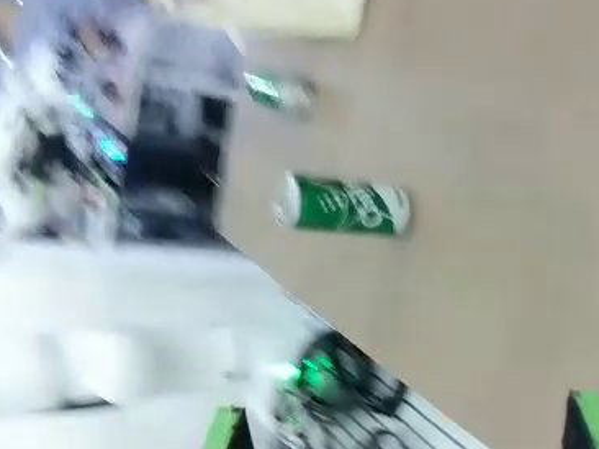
distance from camera to the can near <310, 204> = 54 centimetres
true length of the can near <310, 204> = 14 centimetres
true width of the can near <310, 204> = 5 centimetres
